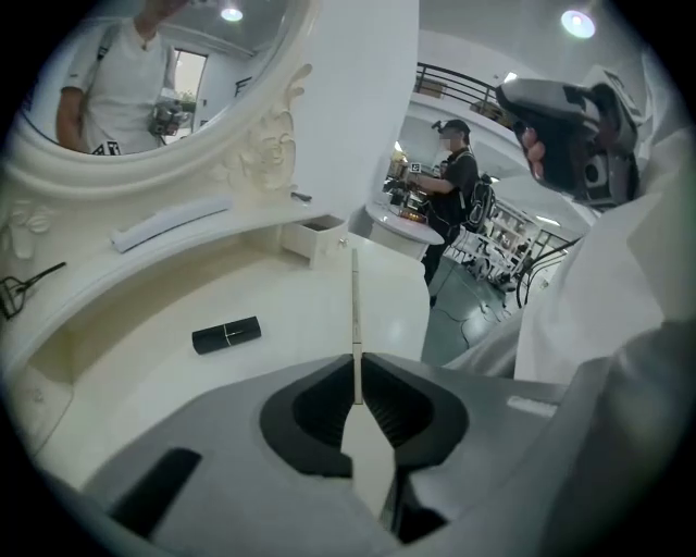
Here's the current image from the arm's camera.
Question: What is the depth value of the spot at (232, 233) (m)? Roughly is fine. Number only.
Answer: 0.19

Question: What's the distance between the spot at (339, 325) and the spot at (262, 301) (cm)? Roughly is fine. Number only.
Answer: 11

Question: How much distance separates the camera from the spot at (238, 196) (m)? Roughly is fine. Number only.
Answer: 0.27

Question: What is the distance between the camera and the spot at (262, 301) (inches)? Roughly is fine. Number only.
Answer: 8

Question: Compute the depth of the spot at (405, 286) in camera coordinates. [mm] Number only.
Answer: 353

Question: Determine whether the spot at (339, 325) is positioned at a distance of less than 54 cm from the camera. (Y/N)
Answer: Y.

